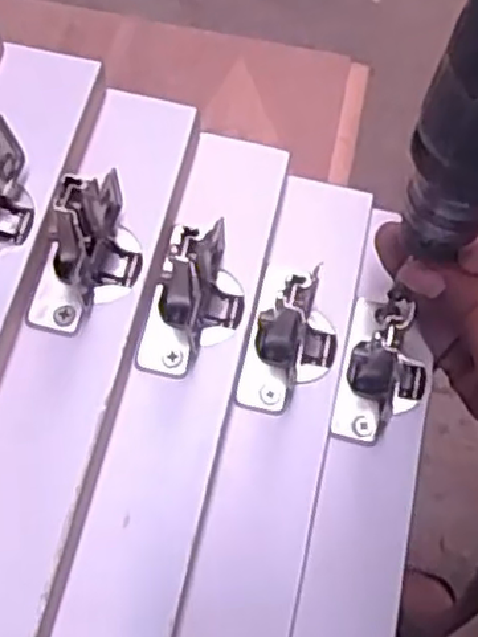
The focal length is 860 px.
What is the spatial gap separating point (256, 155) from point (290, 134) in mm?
81

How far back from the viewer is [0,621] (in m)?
0.29

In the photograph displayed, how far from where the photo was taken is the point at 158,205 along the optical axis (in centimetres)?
38.2

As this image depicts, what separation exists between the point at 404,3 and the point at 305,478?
1.44m

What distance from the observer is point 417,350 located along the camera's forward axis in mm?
390

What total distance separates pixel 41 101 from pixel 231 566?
0.675 ft

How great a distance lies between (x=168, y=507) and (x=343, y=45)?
1.40 m

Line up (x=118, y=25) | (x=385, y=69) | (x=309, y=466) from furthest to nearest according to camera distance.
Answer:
(x=385, y=69), (x=118, y=25), (x=309, y=466)

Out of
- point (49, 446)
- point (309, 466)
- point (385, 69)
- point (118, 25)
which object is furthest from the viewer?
point (385, 69)

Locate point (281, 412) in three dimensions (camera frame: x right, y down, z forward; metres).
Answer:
(0.017, 0.038, 0.357)

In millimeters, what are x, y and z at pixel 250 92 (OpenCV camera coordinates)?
(6, -121, 456)

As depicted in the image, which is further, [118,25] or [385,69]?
[385,69]

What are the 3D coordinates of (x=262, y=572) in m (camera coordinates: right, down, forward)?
(0.009, 0.099, 0.343)

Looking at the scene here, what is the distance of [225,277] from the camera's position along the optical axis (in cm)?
35.8

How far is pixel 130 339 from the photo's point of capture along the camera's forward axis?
0.33m

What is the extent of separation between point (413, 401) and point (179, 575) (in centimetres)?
13.1

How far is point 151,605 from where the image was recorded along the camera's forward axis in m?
0.31

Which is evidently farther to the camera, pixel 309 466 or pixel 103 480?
pixel 309 466

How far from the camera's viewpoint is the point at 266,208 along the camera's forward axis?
0.37m

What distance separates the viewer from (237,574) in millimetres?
341

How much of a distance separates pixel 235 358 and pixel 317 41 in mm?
1349

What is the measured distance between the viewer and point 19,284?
0.31 m

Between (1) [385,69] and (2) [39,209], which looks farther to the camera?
(1) [385,69]
